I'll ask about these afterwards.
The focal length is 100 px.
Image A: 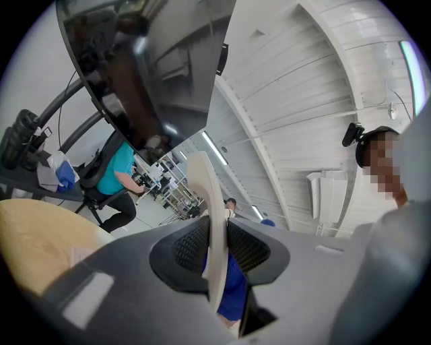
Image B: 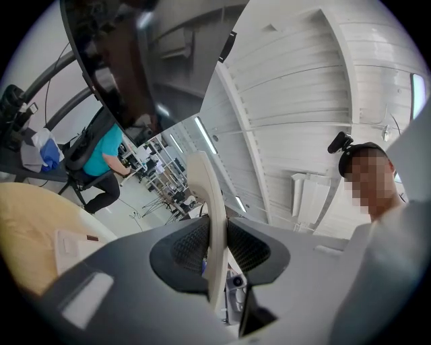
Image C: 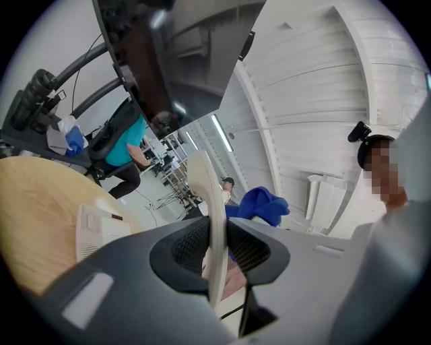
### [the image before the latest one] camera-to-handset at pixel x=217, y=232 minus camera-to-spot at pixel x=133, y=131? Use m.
-0.46 metres

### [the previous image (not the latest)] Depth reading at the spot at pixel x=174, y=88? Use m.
0.51 metres

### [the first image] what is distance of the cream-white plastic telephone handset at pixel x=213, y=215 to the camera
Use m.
0.10 metres

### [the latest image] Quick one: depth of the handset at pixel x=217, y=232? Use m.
0.10 metres

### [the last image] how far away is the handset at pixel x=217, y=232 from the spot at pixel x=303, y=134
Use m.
2.19 metres

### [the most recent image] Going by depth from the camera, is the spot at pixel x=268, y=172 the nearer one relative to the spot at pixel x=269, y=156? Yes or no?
no

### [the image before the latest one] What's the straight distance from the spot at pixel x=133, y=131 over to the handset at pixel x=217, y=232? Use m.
0.80 metres

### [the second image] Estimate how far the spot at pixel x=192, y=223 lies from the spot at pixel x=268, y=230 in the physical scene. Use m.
0.07 metres

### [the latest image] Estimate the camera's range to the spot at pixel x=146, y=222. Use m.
1.83 metres

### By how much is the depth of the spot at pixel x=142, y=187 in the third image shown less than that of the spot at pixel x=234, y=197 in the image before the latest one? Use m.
2.12 metres

